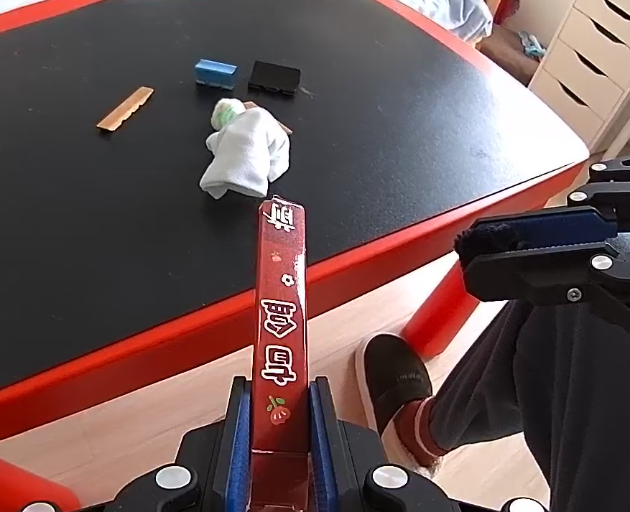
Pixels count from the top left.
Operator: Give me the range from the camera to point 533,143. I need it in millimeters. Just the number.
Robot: 395
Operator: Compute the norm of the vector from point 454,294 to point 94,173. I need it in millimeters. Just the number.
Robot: 531
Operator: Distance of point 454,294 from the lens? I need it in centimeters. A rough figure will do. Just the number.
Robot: 64
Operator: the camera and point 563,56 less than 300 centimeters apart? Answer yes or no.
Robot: Yes
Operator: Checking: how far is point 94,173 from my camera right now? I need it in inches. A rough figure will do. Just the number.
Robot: 10
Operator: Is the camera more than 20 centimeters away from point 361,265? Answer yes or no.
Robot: Yes
